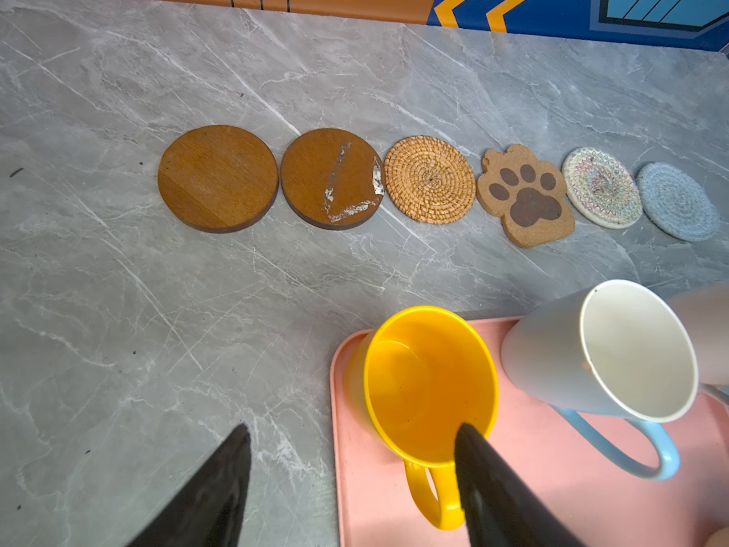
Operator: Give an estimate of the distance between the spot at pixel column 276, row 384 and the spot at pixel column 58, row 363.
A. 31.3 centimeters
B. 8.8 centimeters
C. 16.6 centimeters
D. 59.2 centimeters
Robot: C. 16.6 centimeters
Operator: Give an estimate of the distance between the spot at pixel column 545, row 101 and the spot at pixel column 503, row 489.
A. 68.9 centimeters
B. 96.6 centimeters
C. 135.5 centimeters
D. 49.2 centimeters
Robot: D. 49.2 centimeters
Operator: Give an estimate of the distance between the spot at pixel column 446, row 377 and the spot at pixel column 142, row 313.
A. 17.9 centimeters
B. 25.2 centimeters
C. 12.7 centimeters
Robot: B. 25.2 centimeters
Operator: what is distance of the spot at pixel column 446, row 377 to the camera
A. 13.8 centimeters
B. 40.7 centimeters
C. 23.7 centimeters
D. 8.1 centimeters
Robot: C. 23.7 centimeters
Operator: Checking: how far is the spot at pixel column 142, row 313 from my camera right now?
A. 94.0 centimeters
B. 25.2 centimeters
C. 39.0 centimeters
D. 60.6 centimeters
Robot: B. 25.2 centimeters
